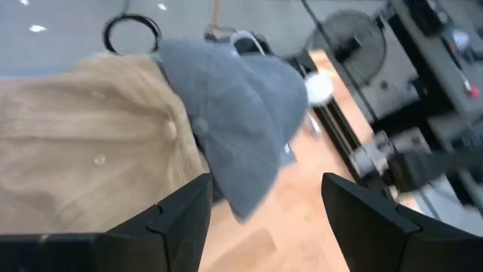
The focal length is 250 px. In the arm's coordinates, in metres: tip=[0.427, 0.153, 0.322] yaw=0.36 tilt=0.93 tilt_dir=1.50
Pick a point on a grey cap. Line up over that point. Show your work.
Grey cap: pixel (241, 113)
Going straight down, the gripper lands at: (146, 238)
Offset right in the image ≈ 0.031 m
Offset up in the image ≈ 0.091 m
Image right, in the arm's axes = (cos(yaw), sin(yaw)) = (cos(0.36), sin(0.36)) = (0.936, 0.352)
Image up, in the arm's axes = (-sin(yaw), cos(yaw)) = (-0.352, 0.936)
Move = offset right · image right + offset up · image up = 0.031 · (0.936, 0.352) + 0.091 · (-0.352, 0.936) = (-0.003, 0.096) m
Target = tip + move = (0.427, 0.153) + (-0.003, 0.096) = (0.424, 0.249) m
Distance to move = √((-0.003)² + 0.096²) = 0.096 m
Lined up already (within 0.02 m)? 0.096 ≥ 0.02, so no
